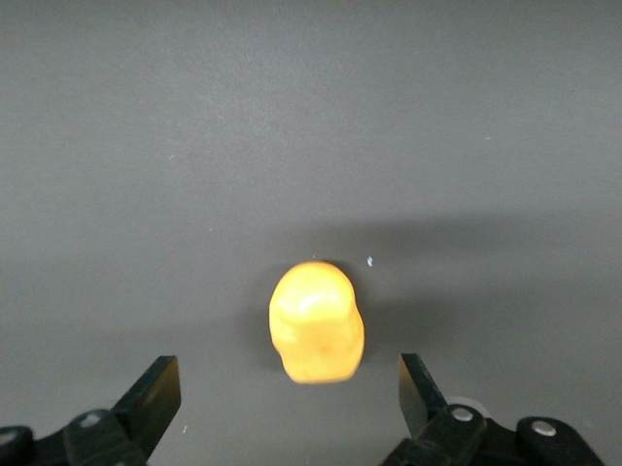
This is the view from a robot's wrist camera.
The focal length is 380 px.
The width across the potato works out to 2 in.
